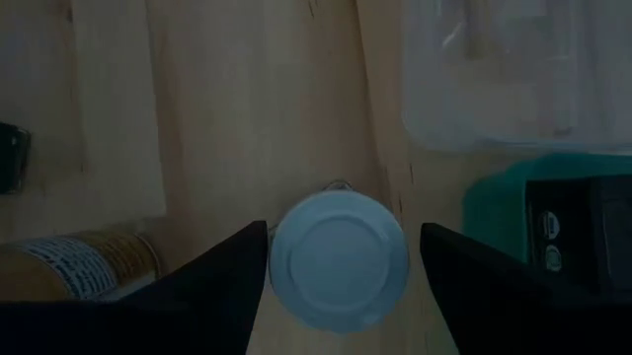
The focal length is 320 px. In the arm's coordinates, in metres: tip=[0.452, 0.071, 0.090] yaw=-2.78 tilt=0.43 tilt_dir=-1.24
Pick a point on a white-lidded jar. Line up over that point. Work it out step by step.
White-lidded jar: pixel (339, 261)
Going straight down, the gripper lands at: (350, 233)
Offset right in the picture ≈ -0.006 m
Offset up in the picture ≈ -0.006 m
Picture right, in the arm's axes = (cos(yaw), sin(yaw)) = (cos(-2.78), sin(-2.78)) = (-0.935, -0.354)
Picture up, in the arm's axes = (-sin(yaw), cos(yaw)) = (0.354, -0.935)
Move = offset right · picture right + offset up · picture up = -0.006 · (-0.935, -0.354) + (-0.006) · (0.354, -0.935) = (0.003, 0.008) m
New position = tip + move = (0.452, 0.071) + (0.003, 0.008) = (0.455, 0.079) m
Length of the move = √(0.003² + 0.008²) = 0.009 m
Lined up to begin with (within 0.02 m)? 0.009 < 0.02, so yes
